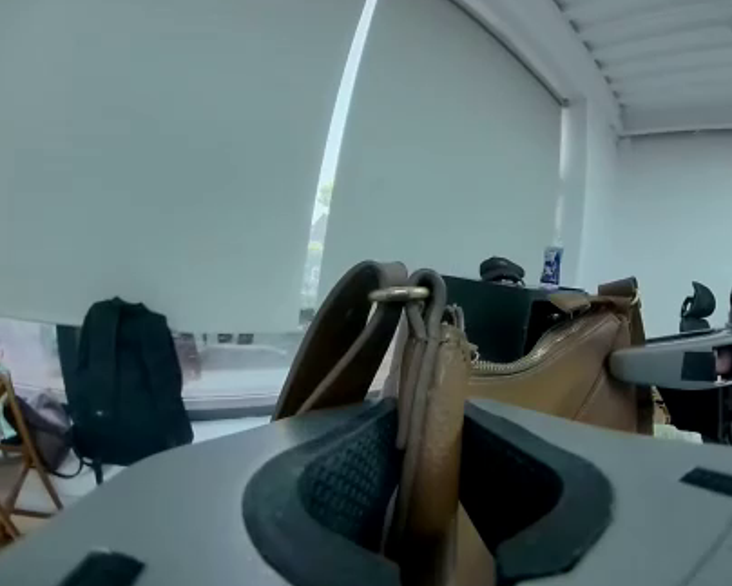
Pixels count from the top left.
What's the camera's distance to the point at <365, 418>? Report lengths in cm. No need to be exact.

About 9cm.

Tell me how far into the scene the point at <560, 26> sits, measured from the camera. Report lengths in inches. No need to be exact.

About 41in.

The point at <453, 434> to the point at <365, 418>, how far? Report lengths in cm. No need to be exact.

About 3cm.

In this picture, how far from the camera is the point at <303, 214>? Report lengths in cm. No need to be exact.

About 96cm.

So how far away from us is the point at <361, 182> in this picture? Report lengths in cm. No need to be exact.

About 101cm.

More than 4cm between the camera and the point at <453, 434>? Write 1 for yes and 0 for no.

1

